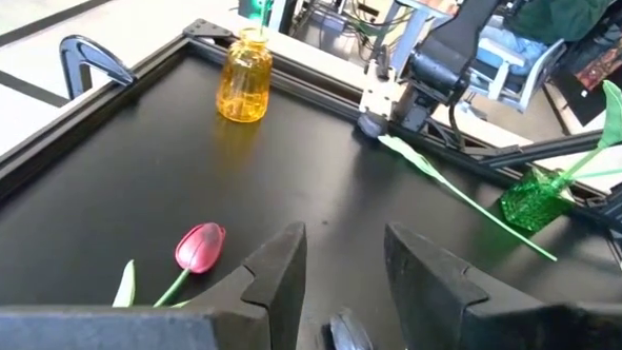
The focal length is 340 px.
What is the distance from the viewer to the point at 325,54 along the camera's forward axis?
65.6cm

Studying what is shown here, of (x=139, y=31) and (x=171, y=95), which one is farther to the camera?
(x=139, y=31)

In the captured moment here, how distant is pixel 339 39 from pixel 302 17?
29.1 cm

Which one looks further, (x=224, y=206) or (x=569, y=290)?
(x=569, y=290)

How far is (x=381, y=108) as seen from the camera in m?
0.54

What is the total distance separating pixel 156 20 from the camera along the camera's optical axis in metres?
2.20

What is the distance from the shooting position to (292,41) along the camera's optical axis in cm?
64.6

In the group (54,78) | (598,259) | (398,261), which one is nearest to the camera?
(398,261)

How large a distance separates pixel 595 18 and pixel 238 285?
189.7 centimetres

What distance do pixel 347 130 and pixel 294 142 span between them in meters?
0.10

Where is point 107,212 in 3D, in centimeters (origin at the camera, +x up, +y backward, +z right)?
(-3.5, -31.9, -18.9)

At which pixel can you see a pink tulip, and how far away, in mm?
(199, 247), 290 mm

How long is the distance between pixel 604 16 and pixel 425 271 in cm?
210.3

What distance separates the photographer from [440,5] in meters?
1.31

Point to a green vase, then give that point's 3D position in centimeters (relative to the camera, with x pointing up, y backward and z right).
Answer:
(532, 201), at (-3.7, -46.0, 30.5)

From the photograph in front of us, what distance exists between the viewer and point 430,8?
132.5 cm

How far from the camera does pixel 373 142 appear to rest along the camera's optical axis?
51.3cm

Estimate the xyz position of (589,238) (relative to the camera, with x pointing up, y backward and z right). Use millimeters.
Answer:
(-99, -512, 432)

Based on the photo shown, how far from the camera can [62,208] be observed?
30.9cm
